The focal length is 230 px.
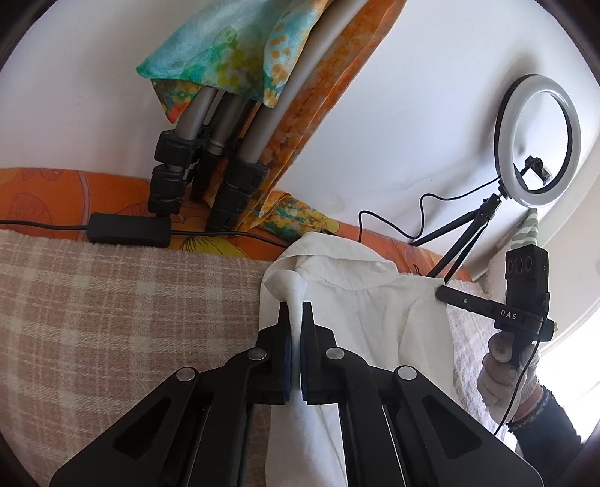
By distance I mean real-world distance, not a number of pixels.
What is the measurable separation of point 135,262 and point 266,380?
0.122m

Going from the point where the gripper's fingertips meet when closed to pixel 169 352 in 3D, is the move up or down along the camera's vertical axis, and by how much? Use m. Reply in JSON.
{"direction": "down", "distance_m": 0.026}

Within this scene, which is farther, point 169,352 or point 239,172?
point 239,172

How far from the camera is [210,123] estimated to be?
0.402 feet

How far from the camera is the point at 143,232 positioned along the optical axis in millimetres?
141

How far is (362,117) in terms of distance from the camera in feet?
0.628

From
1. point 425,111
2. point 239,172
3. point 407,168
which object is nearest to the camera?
point 239,172

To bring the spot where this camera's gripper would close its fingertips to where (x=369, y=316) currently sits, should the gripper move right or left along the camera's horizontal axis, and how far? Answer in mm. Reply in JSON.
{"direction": "right", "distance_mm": 68}

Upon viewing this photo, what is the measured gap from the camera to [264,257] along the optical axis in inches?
7.90

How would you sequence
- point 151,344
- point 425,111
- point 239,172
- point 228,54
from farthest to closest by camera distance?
point 425,111 > point 239,172 > point 151,344 > point 228,54

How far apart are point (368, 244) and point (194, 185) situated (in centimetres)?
24.2

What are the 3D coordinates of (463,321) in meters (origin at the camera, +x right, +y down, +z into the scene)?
(0.335, 0.147, 0.354)

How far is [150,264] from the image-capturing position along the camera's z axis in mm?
136

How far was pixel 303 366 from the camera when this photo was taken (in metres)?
0.077

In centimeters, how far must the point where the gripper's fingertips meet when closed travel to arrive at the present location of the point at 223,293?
5.6

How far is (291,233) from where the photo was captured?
225 millimetres

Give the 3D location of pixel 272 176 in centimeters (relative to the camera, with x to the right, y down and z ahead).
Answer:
(-1.8, -5.4, 16.8)

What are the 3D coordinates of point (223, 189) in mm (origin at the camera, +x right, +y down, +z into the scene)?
(-52, -42, 155)

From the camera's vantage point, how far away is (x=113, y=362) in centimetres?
8.6

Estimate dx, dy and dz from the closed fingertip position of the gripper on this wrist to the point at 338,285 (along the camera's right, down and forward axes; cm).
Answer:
(4.0, -0.1, 7.8)

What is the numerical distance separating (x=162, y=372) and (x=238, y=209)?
0.124 metres

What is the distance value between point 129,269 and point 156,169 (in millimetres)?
69

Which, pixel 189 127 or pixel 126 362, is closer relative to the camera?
pixel 126 362

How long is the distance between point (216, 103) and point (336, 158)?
144 mm

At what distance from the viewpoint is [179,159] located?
0.414ft

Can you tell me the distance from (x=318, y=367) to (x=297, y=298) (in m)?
0.050

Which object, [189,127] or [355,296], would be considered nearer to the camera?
[189,127]
